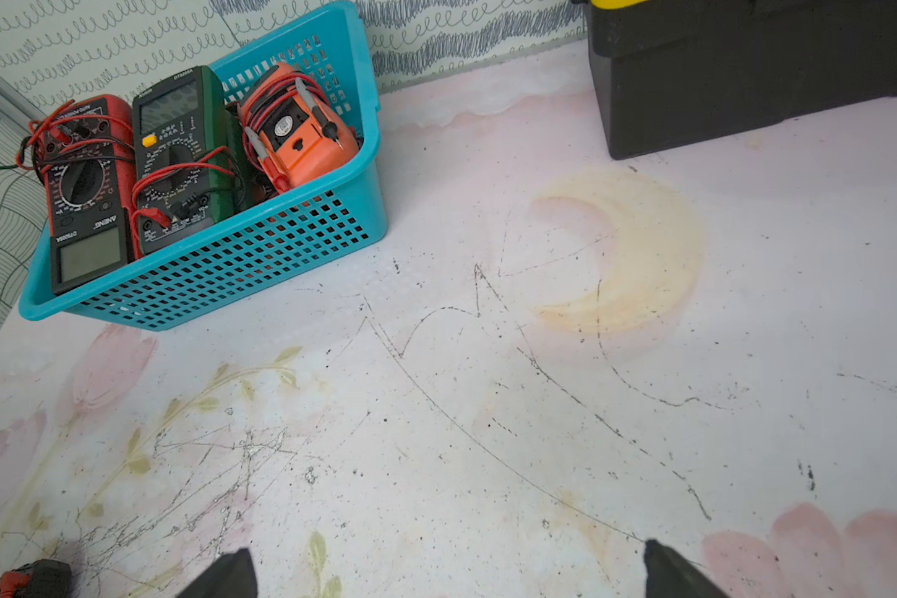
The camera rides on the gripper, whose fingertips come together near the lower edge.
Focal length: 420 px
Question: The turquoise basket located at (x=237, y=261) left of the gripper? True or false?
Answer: True

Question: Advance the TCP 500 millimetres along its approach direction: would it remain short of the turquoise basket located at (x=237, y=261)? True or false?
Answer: False

